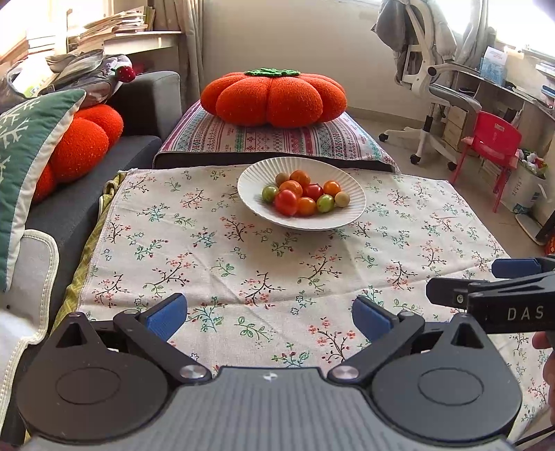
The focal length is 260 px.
What depth would a depth sensor at the camera report for point x=101, y=103 (cm)? Tell me briefly. -> It's 50.4cm away.
How much distance lies between point x=101, y=103 and point x=266, y=166, point to point (cm)? Tell me briefly. -> It comes to 48.8cm.
Do you think point x=322, y=204 or point x=266, y=166 is closer to the camera? Tell me briefly. -> I'd say point x=322, y=204.
Which one is more distant from the lens: point x=108, y=139 or point x=454, y=151? Tell me briefly. -> Point x=454, y=151 is more distant.
distance from point x=454, y=151 to point x=277, y=32 (cm)? Tell me briefly. -> Looks like 173.1cm.
How far does point x=394, y=357 lie from the point of view of this shot (cm)? Tell me briefly. -> It's roughly 6.6cm from the lens.
How much distance separates the camera from point x=277, y=32 (cm)? Tell me briefly. -> Somewhere near 157.9cm.
